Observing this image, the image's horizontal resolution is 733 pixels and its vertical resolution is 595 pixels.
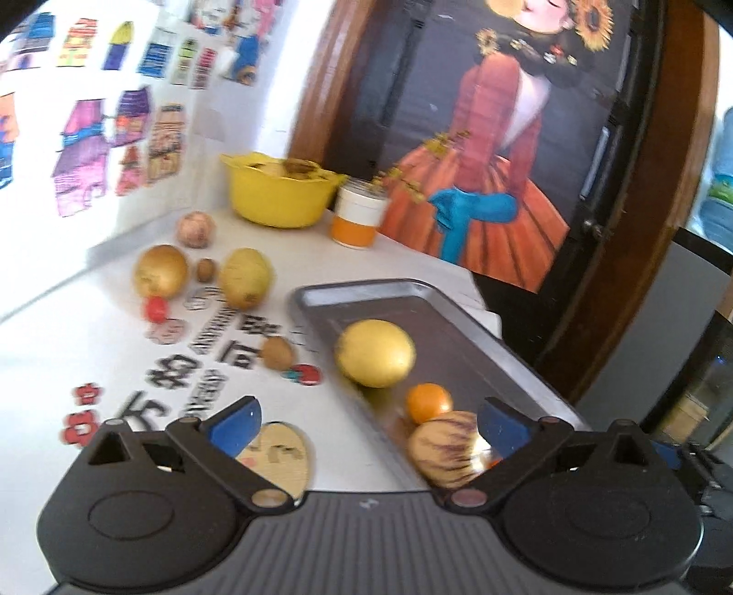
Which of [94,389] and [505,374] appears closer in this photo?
[94,389]

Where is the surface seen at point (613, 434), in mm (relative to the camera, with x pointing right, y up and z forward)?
(67, -32, 71)

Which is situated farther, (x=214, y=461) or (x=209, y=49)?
(x=209, y=49)

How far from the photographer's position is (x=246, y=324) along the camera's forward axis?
0.297 m

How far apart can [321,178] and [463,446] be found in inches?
20.29

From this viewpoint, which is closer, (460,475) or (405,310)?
(460,475)

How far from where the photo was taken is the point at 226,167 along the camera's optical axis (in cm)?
50.7

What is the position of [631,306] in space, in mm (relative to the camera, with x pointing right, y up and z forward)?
(663, 27, 668)

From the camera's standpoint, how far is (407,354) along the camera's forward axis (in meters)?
0.261

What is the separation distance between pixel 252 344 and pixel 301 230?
324 mm

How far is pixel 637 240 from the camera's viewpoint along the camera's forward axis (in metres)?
0.683

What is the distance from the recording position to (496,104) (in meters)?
0.706

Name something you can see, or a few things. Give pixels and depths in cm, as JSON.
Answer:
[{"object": "purple-striped melon", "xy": [442, 451], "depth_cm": 18.8}, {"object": "cherry tomato", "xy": [156, 309], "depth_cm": 24.8}, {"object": "big yellow fruit", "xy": [374, 359], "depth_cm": 25.0}, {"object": "kiwi", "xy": [276, 353], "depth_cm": 25.0}, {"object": "steel tray", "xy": [358, 287], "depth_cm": 39.0}]

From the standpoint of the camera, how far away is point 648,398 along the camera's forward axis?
539mm

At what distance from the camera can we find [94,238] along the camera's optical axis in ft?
0.827

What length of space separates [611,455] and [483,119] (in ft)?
2.933

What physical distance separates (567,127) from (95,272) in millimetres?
1067

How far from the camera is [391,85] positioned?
0.699 metres
